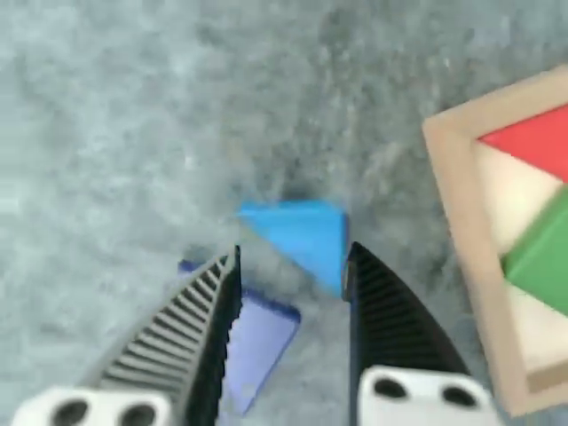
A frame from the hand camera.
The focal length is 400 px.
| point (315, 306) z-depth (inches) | 5 |
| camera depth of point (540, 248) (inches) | 5 |
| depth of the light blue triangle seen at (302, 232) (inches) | 5 |
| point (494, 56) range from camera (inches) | 4 |
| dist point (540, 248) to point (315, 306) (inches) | 3 |
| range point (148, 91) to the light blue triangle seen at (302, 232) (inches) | 2 |
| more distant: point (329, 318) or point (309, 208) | point (329, 318) |
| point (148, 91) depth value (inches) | 4 |
